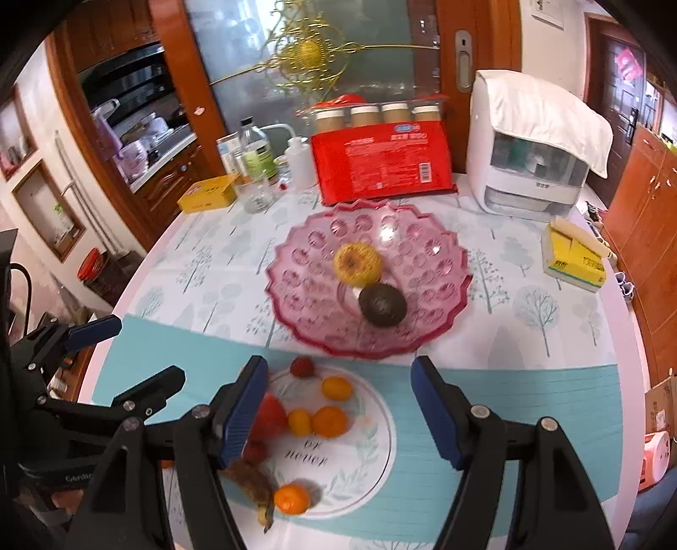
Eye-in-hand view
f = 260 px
Question: Distance of point 309,315 from the lens?
Answer: 13.3 inches

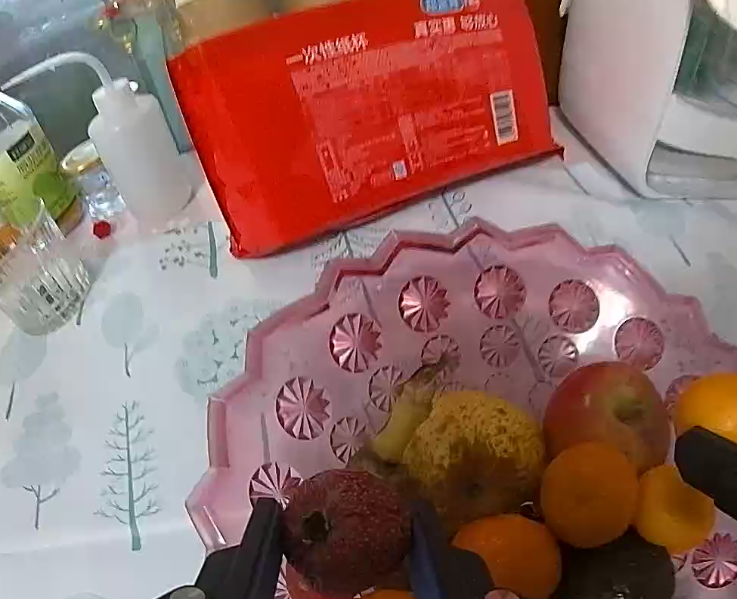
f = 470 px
Question: Distance of point 503,191 from the lens?
Answer: 14.6 inches

